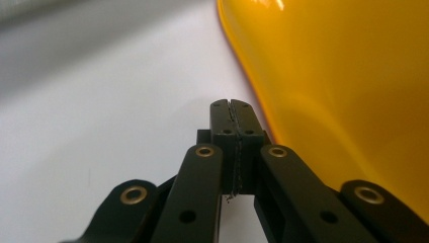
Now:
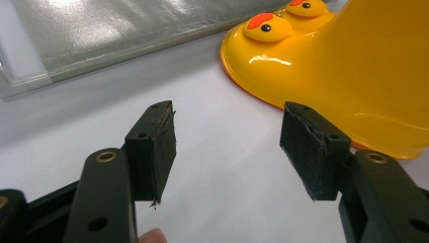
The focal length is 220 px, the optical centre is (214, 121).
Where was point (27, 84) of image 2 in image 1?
out of view
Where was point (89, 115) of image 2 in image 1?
out of view
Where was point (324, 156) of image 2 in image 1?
on the gripper
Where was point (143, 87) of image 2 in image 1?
[59, 66]
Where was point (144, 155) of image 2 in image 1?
on the gripper
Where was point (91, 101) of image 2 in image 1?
out of view
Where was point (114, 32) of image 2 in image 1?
out of view
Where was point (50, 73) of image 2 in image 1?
out of view
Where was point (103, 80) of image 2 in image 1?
out of view
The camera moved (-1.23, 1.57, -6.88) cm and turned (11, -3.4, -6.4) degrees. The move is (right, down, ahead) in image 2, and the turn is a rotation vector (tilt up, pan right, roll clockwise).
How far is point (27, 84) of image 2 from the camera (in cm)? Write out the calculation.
Match in image 1: out of view, so can't triangulate
Estimated depth ≈ 17.6 cm
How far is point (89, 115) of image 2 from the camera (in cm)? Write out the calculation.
Match in image 1: out of view, so can't triangulate
Estimated depth ≈ 17.6 cm
